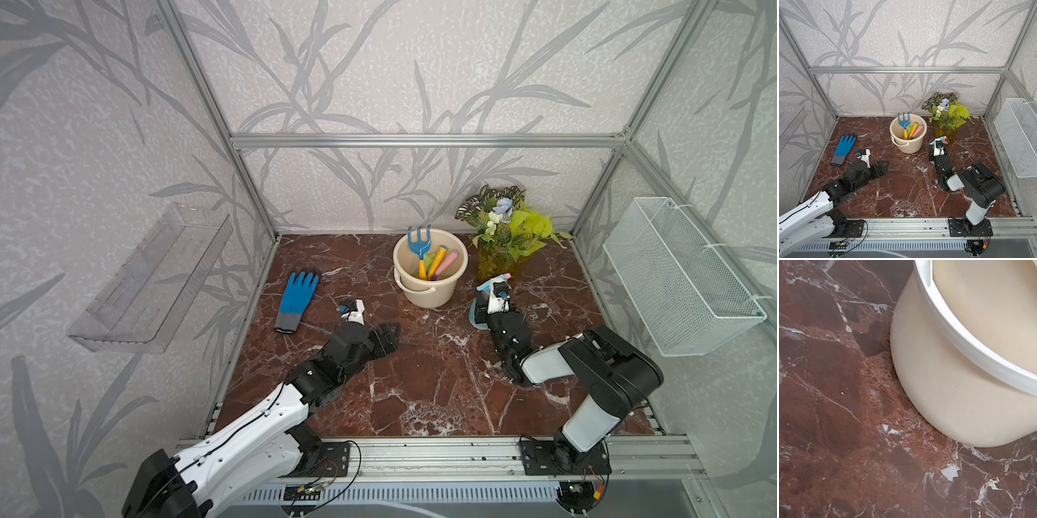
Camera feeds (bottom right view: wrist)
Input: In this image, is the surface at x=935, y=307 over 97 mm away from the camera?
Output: Yes
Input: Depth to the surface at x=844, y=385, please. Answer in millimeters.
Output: About 297 mm
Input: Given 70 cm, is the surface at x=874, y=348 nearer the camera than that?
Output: Yes
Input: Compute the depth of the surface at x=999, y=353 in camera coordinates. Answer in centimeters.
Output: About 22.2 cm
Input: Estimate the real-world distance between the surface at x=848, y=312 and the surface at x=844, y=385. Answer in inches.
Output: About 2.8 in
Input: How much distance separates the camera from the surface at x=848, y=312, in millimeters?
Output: About 335 mm
